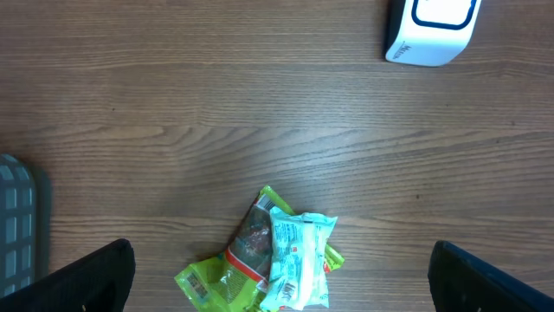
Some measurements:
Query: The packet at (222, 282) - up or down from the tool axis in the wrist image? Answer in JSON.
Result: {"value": "down"}
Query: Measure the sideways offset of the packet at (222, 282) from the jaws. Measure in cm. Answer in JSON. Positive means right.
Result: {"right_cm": -6.7}
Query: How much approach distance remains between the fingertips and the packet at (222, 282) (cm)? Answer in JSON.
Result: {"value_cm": 16.3}
